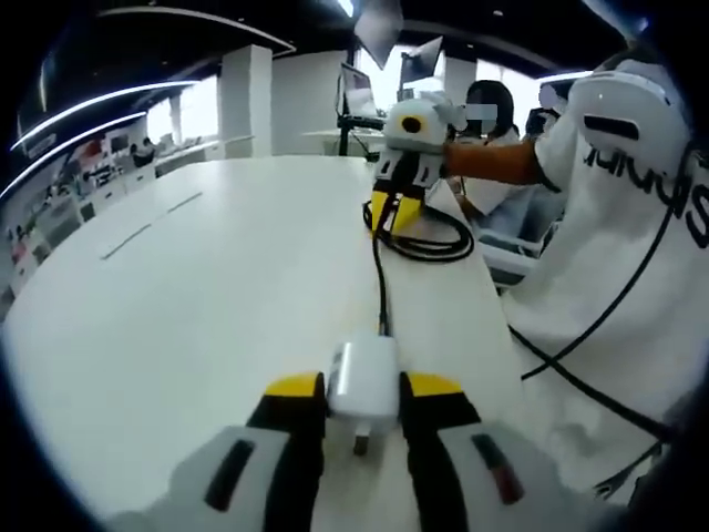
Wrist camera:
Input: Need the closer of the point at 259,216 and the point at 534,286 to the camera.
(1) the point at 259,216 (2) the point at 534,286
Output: (2) the point at 534,286
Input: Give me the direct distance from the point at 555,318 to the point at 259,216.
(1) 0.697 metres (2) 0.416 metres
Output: (2) 0.416 metres
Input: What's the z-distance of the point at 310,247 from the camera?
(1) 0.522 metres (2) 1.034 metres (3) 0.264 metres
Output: (3) 0.264 metres
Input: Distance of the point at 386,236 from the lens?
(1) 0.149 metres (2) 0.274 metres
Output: (2) 0.274 metres
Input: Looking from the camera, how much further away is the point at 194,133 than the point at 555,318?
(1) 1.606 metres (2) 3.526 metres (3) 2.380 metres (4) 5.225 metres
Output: (2) 3.526 metres
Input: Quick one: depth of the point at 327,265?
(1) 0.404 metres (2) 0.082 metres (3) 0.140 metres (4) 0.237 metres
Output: (4) 0.237 metres
